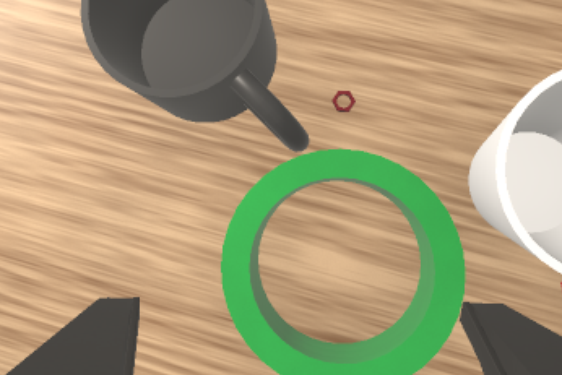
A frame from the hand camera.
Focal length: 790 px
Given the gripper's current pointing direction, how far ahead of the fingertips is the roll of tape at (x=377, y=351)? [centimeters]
15.2

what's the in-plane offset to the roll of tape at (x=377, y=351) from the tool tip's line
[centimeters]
right by 5.7 / down by 13.7

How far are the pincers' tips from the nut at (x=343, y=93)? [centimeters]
24.7

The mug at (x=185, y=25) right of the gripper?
No.

